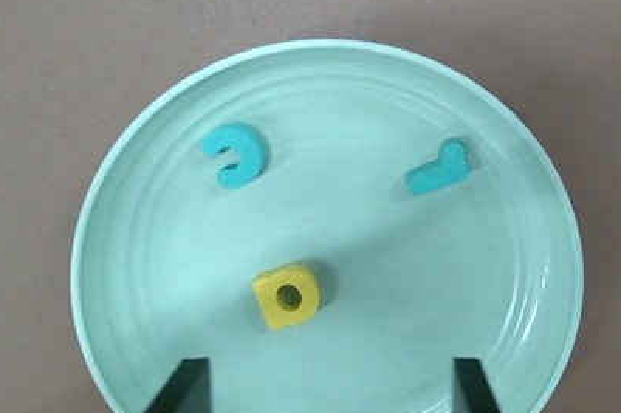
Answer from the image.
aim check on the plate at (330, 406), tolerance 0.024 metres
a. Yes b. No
b. No
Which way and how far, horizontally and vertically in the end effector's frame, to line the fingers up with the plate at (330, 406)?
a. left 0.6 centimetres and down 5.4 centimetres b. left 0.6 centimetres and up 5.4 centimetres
a. left 0.6 centimetres and down 5.4 centimetres
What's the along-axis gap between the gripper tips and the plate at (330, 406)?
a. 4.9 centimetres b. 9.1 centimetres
b. 9.1 centimetres
